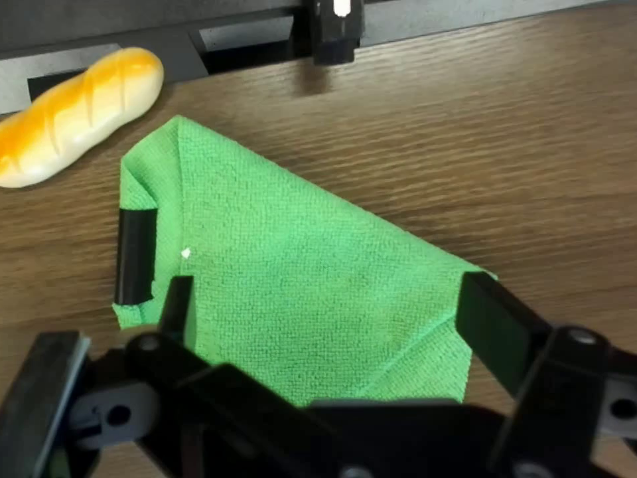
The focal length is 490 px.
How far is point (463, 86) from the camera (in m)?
0.24
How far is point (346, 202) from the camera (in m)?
0.24
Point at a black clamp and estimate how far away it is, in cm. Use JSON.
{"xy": [336, 38], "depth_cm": 21.2}
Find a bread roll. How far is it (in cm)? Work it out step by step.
Pixel: (68, 119)
Opposite edges: (51, 87), (90, 148)
Apparent size = √((90 - 51)² + (148 - 87)²) = 72 px
Real size ≈ 3.4 cm
Distance from the camera = focal length · real size / apparent size = 490 · 3.4 / 72 = 23.1 cm
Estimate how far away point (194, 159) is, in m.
0.24
